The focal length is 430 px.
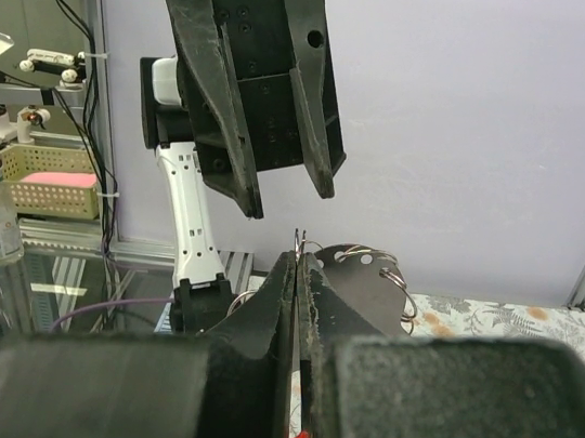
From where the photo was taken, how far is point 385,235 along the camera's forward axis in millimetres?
876

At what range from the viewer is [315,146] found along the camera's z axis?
0.173 meters

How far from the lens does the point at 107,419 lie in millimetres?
31

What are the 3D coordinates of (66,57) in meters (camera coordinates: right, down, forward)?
(-0.922, -0.660, 1.717)

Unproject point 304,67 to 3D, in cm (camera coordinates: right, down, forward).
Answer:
(0.6, -6.8, 18.8)

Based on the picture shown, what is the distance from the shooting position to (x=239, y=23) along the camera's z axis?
201mm

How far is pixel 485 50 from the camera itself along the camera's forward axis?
70.6 cm

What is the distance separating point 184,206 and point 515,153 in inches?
24.32

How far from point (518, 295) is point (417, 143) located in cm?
44.1

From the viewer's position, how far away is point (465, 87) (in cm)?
73.5

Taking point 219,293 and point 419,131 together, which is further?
point 419,131

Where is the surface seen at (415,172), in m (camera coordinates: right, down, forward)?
(0.237, -0.090, 0.811)

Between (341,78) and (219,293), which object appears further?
(341,78)

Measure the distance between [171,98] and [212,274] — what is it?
231 millimetres

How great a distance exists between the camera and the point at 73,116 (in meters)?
0.749

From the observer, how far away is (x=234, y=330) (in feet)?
0.271

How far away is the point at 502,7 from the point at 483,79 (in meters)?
0.117

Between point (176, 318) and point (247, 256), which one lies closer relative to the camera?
point (176, 318)

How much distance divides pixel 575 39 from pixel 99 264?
3.123 ft

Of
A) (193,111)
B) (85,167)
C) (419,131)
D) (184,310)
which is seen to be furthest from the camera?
(85,167)

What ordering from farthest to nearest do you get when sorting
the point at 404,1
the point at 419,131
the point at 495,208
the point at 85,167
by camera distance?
the point at 85,167
the point at 495,208
the point at 419,131
the point at 404,1

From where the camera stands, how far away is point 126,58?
0.727 m

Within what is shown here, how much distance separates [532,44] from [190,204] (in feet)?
2.053
